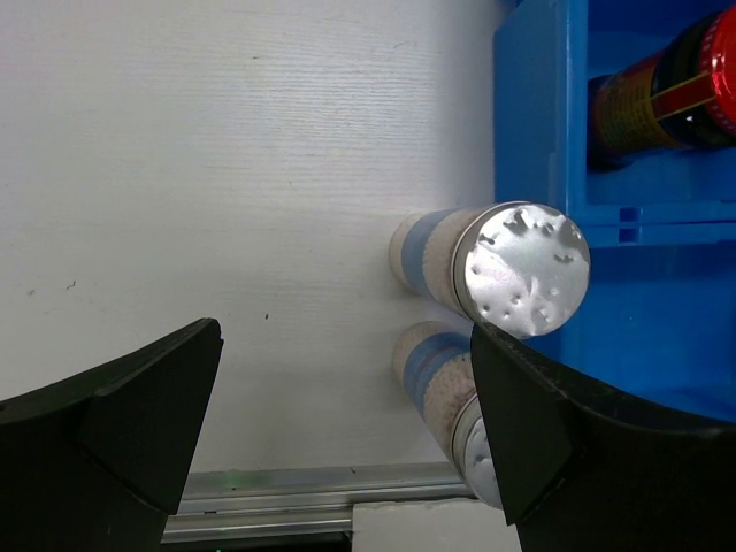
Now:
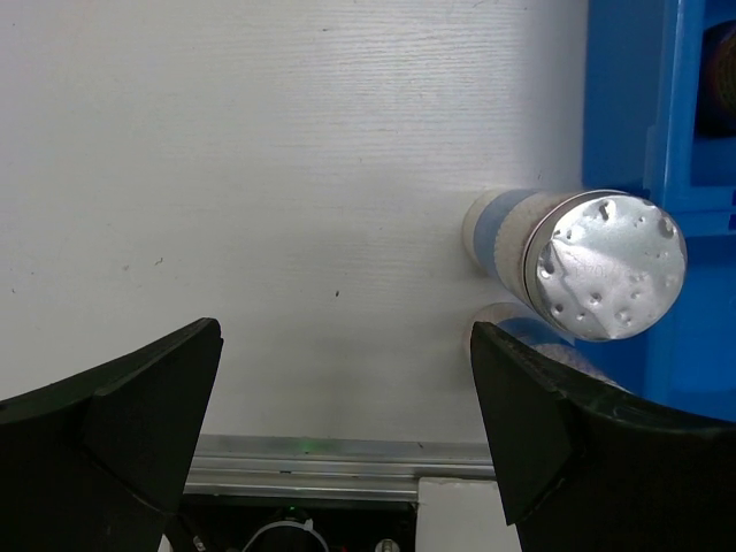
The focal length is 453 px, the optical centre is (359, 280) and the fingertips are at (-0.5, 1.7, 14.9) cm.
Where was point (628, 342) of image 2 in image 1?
[546, 338]
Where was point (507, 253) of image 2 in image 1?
[436, 264]
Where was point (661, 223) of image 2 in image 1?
[568, 230]
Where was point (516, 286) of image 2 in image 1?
[446, 294]
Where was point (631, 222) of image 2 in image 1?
[544, 228]
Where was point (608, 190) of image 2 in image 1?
[522, 201]
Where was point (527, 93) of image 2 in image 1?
[444, 126]
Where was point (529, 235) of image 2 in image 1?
[456, 243]
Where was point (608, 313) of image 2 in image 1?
[529, 311]
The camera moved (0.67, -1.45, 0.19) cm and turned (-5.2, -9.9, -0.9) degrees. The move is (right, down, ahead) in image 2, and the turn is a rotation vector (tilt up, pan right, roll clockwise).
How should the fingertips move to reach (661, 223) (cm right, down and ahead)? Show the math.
Match in image 1: (568, 230)
Lens distortion: small
Without the rotation = (568, 230) rotated by (5.2, 9.9, 0.9) degrees = (678, 185)
Disparity in y = 185 - 223 = -38 px
Pixels from centre = 185 - 280 = -95 px
Depth = (focal length * move down - pixels from centre * move ahead) / disparity = (453 * (-1.45) - (-95) * 0.19) / (-38) = (-656.85 - (-18.05)) / (-38) = -638.8 / (-38) = 16.8 cm
Right of the camera: about 11.4 cm
Down from the camera: about -2.1 cm
Offset = (right, down, depth) - fingertips = (11.4, -2.1, 16.8) - (-0.5, 1.7, 14.9) = (11.9, -3.8, 1.9) cm
Would closing now pinch that exact spot? no
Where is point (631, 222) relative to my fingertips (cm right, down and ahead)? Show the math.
Match in image 1: (544, 228)
Lens distortion: small
Without the rotation = (544, 228) rotated by (5.2, 9.9, 0.9) degrees = (648, 183)
Disparity in y = 183 - 222 = -39 px
Pixels from centre = 183 - 280 = -97 px
Depth = (focal length * move down - pixels from centre * move ahead) / disparity = (453 * (-1.45) - (-97) * 0.19) / (-39) = (-656.85 - (-18.43)) / (-39) = -638.42 / (-39) = 16.4 cm
Right of the camera: about 10.0 cm
Down from the camera: about -2.1 cm
Offset = (right, down, depth) - fingertips = (10.0, -2.1, 16.4) - (-0.5, 1.7, 14.9) = (10.5, -3.8, 1.5) cm
Would closing now pinch that exact spot? no
